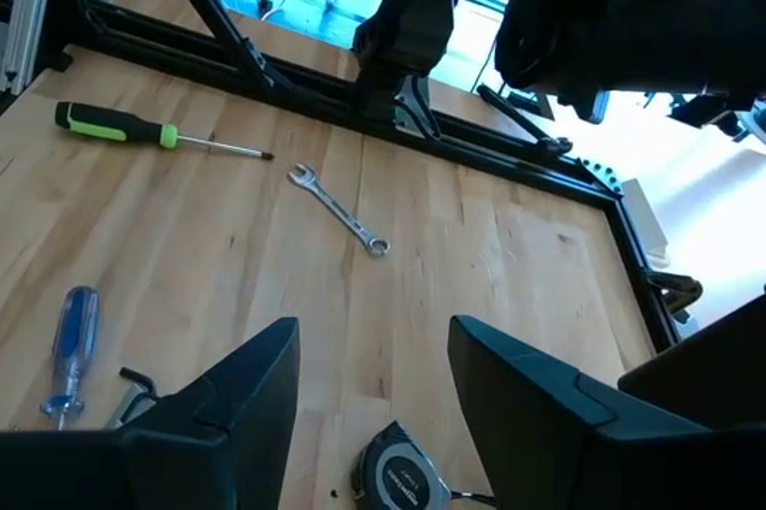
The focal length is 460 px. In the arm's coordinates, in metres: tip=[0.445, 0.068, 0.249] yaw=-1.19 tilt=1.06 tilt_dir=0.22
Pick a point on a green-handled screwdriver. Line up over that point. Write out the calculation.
Green-handled screwdriver: pixel (94, 121)
Where the gripper would land: below the picture
Gap right in the picture ≈ -0.185 m
Gap up in the picture ≈ 0.318 m
Picture right, in the arm's axes = (cos(yaw), sin(yaw)) = (cos(-1.19), sin(-1.19)) = (0.372, -0.928)
Picture up, in the arm's axes = (-sin(yaw), cos(yaw)) = (0.928, 0.372)
Move = gap right × picture right + gap up × picture up = -0.185 × (0.372, -0.928) + 0.318 × (0.928, 0.372) = (0.226, 0.290) m
Target = tip + move = (0.445, 0.068) + (0.226, 0.290) = (0.671, 0.358) m
Distance to move = √(0.226² + 0.290²) = 0.368 m
Lined up before moving (within 0.02 m)? 0.368 ≥ 0.02, so no
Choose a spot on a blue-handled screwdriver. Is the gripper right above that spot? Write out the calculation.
Blue-handled screwdriver: pixel (78, 320)
Where the gripper would land: below the picture
Gap right in the picture ≈ -0.133 m
Gap up in the picture ≈ 0.114 m
Picture right, in the arm's axes = (cos(yaw), sin(yaw)) = (cos(-1.19), sin(-1.19)) = (0.372, -0.928)
Picture up, in the arm's axes = (-sin(yaw), cos(yaw)) = (0.928, 0.372)
Move = gap right × picture right + gap up × picture up = -0.133 × (0.372, -0.928) + 0.114 × (0.928, 0.372) = (0.056, 0.166) m
Target = tip + move = (0.445, 0.068) + (0.056, 0.166) = (0.501, 0.234) m
Distance to move = √(0.056² + 0.166²) = 0.175 m
Lined up (within 0.02 m)? 0.175 ≥ 0.02, so no
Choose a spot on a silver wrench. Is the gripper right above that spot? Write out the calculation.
Silver wrench: pixel (302, 176)
Where the gripper would land: below the picture
Gap right in the picture ≈ 0.023 m
Gap up in the picture ≈ 0.330 m
Picture right, in the arm's axes = (cos(yaw), sin(yaw)) = (cos(-1.19), sin(-1.19)) = (0.372, -0.928)
Picture up, in the arm's axes = (-sin(yaw), cos(yaw)) = (0.928, 0.372)
Move = gap right × picture right + gap up × picture up = 0.023 × (0.372, -0.928) + 0.330 × (0.928, 0.372) = (0.315, 0.101) m
Target = tip + move = (0.445, 0.068) + (0.315, 0.101) = (0.760, 0.169) m
Distance to move = √(0.315² + 0.101²) = 0.331 m
Lined up (within 0.02 m)? 0.331 ≥ 0.02, so no
